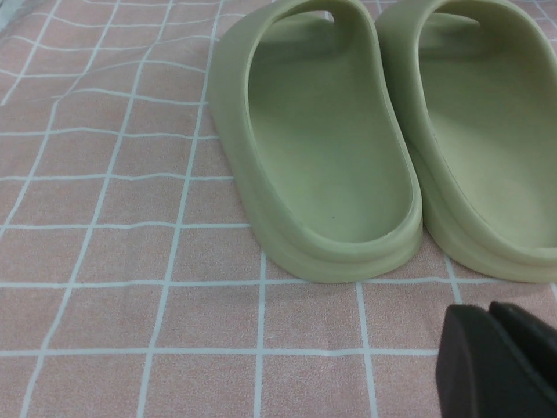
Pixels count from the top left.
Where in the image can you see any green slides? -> 400,147
